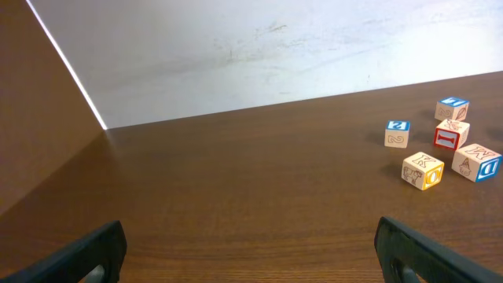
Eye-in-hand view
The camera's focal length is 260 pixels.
Prompt: Would a 16 inches advance of the TCP along its approach vector fall short of the red-lettered block?
Response: No

Prompt: In the left-right direction, how far is the red-lettered block from the fingers? In inches, please. Roughly is fine.
Response: Looks like 11 inches right.

